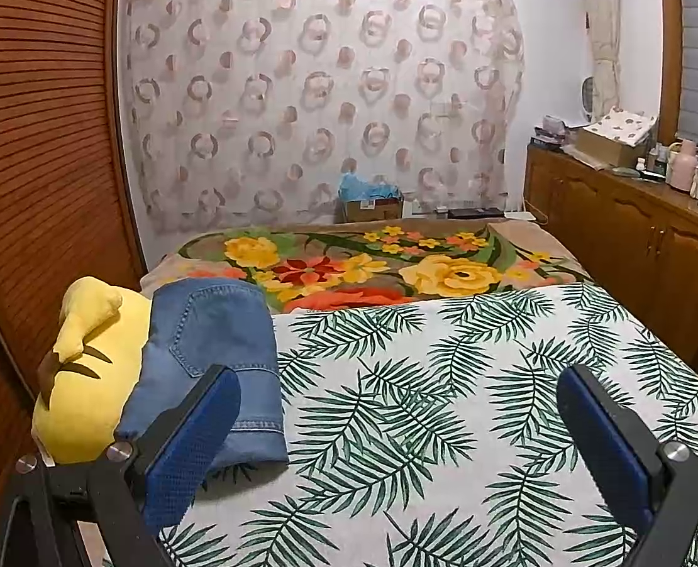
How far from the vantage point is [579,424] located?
0.297ft

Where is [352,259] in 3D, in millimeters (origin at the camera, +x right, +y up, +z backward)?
(10, 75, -1209)

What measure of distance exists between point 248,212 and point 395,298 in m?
1.296

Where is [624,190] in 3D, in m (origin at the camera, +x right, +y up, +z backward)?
(1.164, 0.391, -1.305)

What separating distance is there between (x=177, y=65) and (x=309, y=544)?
2086 mm

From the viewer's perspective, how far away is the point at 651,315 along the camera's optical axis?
47.73 inches

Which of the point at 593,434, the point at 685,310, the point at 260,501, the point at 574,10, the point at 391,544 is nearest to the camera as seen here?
the point at 593,434

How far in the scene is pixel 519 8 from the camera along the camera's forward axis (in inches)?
61.99

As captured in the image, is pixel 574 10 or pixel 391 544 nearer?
pixel 391 544

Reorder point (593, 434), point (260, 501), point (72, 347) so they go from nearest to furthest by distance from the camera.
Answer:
1. point (593, 434)
2. point (260, 501)
3. point (72, 347)

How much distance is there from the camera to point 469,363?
1.371 feet

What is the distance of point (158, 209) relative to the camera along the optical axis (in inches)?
77.75

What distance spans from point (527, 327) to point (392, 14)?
183.2cm

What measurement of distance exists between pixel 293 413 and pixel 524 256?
3.572ft

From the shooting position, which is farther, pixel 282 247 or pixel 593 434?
pixel 282 247

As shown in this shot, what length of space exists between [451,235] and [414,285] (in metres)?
0.411

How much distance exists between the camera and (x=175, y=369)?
0.383 meters

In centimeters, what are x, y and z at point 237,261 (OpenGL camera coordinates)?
(-34.7, 6.4, -116.6)

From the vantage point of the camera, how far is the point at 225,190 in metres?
1.958

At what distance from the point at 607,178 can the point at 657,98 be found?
56.5 cm

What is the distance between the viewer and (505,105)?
72.20 inches

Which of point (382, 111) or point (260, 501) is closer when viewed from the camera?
point (260, 501)

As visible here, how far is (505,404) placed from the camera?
360mm
